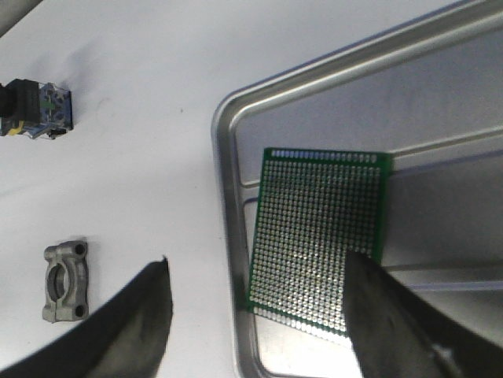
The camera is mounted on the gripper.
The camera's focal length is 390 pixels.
### Which half of the photo should I crop off to keep the part of the tray at pixel (413, 92), right or left?
left

### If the tray at pixel (413, 92) had to be moved to sit on the centre marker, should it go left or right?
left

